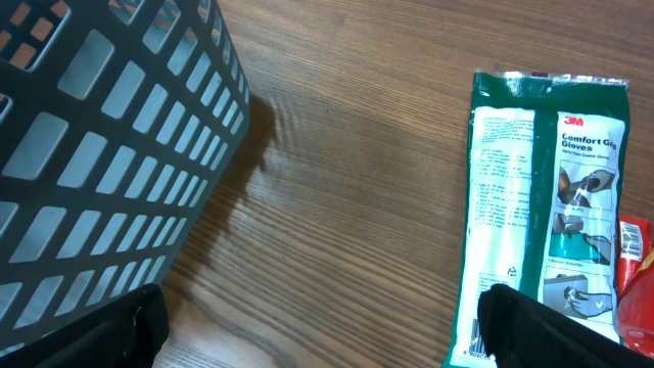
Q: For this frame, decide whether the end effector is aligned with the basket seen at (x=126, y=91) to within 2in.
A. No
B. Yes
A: A
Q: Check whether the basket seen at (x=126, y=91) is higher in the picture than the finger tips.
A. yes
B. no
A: A
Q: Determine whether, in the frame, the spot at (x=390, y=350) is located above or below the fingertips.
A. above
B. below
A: B
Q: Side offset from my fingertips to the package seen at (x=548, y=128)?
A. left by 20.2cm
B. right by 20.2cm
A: B
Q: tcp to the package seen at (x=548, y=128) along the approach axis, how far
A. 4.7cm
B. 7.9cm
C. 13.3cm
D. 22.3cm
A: D
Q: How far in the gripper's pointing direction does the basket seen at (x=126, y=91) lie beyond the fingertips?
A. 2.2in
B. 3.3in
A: B
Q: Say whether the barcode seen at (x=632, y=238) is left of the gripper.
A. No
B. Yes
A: A
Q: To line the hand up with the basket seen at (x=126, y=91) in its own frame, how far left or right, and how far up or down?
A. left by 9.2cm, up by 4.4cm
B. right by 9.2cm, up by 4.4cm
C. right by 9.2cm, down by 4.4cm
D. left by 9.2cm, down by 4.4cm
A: A
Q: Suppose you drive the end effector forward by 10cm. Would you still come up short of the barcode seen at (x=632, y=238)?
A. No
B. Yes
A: B
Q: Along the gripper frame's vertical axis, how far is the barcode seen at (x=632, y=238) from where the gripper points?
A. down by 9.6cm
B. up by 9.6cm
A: A
